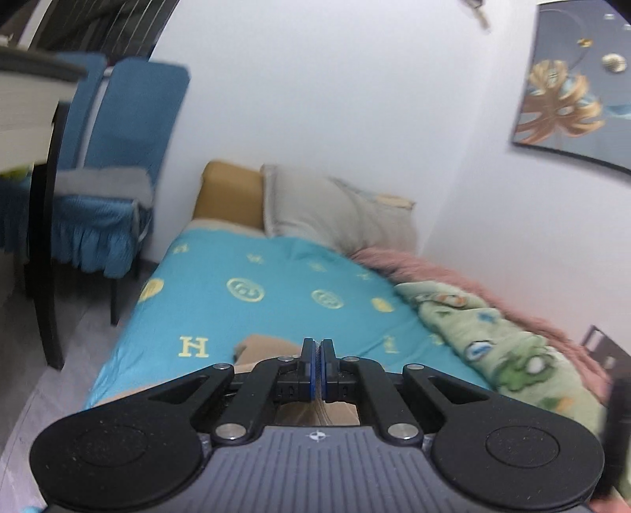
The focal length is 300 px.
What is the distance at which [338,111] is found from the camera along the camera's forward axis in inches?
42.60

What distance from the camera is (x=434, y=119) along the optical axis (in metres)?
1.182

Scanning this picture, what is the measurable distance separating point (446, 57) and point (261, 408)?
161.5 cm

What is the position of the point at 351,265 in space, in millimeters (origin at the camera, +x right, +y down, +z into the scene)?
(113, -34, 987)

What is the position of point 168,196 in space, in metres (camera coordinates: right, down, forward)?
(-0.612, -0.323, 1.065)

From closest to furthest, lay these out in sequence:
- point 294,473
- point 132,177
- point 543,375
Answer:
point 294,473
point 543,375
point 132,177

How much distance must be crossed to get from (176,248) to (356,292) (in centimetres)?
49.0

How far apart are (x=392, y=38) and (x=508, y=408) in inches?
57.47

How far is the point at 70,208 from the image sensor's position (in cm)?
59.9

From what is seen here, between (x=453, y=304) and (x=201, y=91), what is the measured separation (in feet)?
3.868

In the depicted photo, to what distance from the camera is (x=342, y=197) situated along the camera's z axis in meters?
1.059

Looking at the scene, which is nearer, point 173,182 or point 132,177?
point 132,177

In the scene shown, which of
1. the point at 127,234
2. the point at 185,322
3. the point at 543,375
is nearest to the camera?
the point at 185,322

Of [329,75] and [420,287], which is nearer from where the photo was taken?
[420,287]

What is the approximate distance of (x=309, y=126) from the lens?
108.4cm

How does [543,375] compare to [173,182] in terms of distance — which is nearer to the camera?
[543,375]

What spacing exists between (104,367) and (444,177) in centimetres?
150.2

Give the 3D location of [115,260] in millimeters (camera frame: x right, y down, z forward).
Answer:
(-600, -44, 723)

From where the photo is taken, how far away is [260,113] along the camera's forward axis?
1018mm

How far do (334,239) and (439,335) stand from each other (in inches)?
19.27

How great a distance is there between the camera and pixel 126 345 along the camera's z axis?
1.131 ft

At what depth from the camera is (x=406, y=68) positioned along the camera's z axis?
3.441 feet

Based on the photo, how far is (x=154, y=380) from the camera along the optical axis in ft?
0.983
